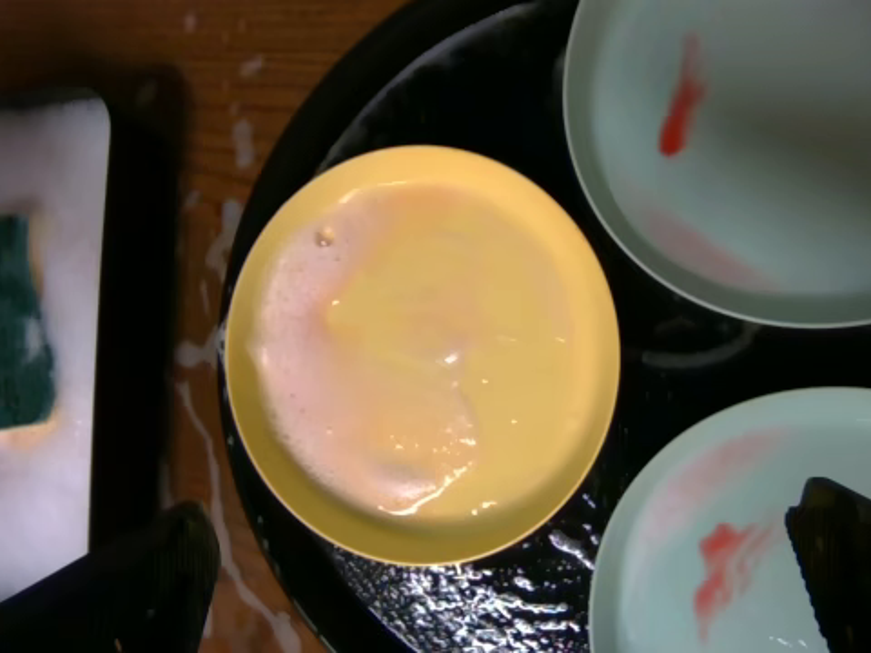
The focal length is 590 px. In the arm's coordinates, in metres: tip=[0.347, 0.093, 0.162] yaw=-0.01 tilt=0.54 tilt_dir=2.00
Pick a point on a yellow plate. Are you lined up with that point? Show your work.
Yellow plate: pixel (391, 541)
Where the gripper would land: (583, 428)
Offset right in the picture ≈ -0.087 m
Offset up in the picture ≈ -0.054 m
Picture right, in the arm's axes = (cos(yaw), sin(yaw)) = (cos(-0.01), sin(-0.01)) = (1.000, -0.010)
Picture up, in the arm's axes = (-sin(yaw), cos(yaw)) = (0.010, 1.000)
Move = offset right * picture right + offset up * picture up = -0.087 * (1.000, -0.010) + (-0.054) * (0.010, 1.000) = (-0.088, -0.053) m
Goal = tip + move = (0.347, 0.093) + (-0.088, -0.053) = (0.259, 0.040) m
Length of the move = sqrt((-0.088)^2 + (-0.053)^2) = 0.103 m
Lined up (within 0.02 m)? 0.103 >= 0.02, so no
